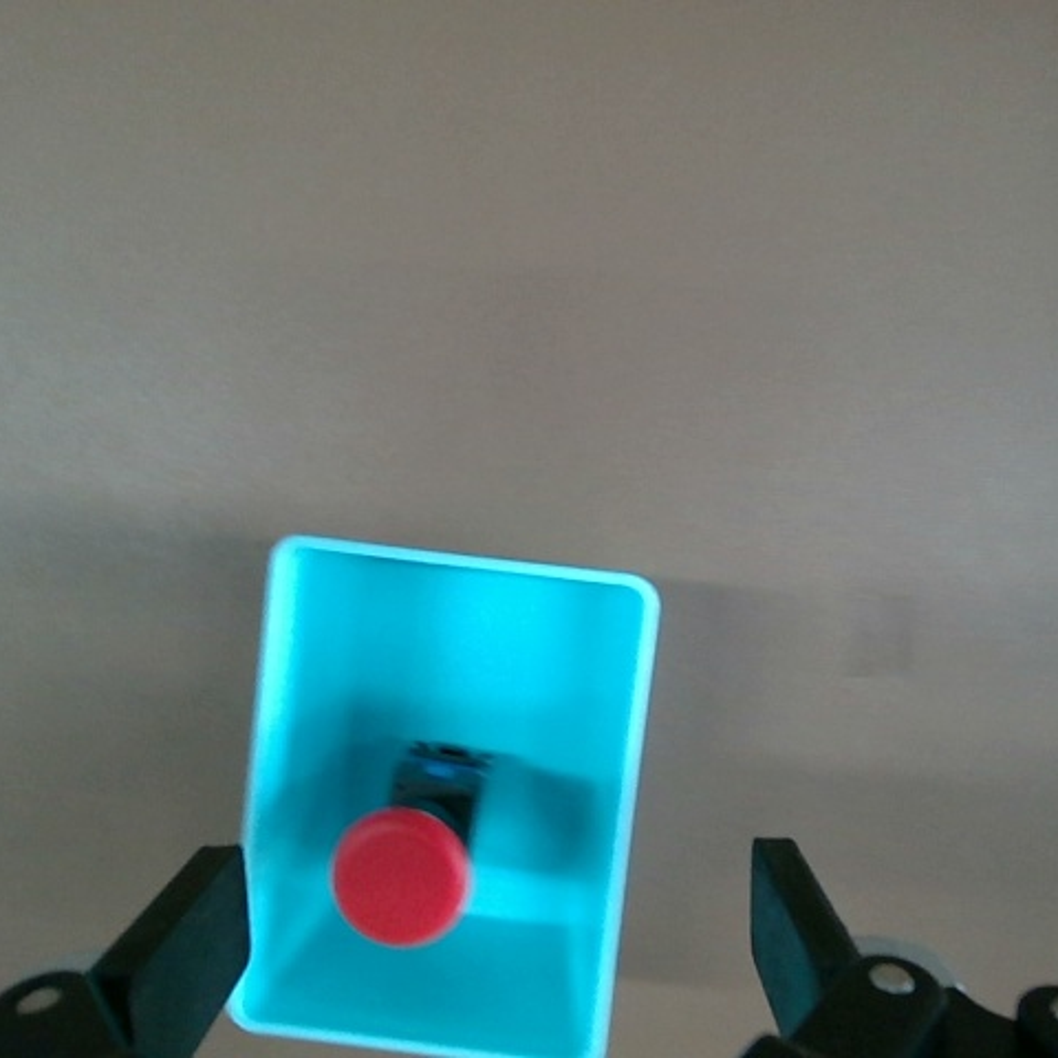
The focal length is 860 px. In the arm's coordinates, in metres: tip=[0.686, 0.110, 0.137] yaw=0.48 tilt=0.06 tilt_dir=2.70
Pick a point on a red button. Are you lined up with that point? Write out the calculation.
Red button: at (400, 876)
Spot straight below the gripper: (545, 696)
Error right in the picture ≈ -0.035 m
Error up in the picture ≈ -0.031 m
Picture right, in the arm's axes = (cos(yaw), sin(yaw)) = (cos(0.48), sin(0.48)) = (0.887, 0.462)
Picture up, in the arm's axes = (-sin(yaw), cos(yaw)) = (-0.462, 0.887)
Move = error right × picture right + error up × picture up = -0.035 × (0.887, 0.462) + (-0.031) × (-0.462, 0.887) = (-0.017, -0.044) m
New position = tip + move = (0.686, 0.110) + (-0.017, -0.044) = (0.669, 0.066) m
Distance to move = √((-0.017)² + (-0.044)²) = 0.047 m
Lined up (within 0.02 m)? 0.047 ≥ 0.02, so no
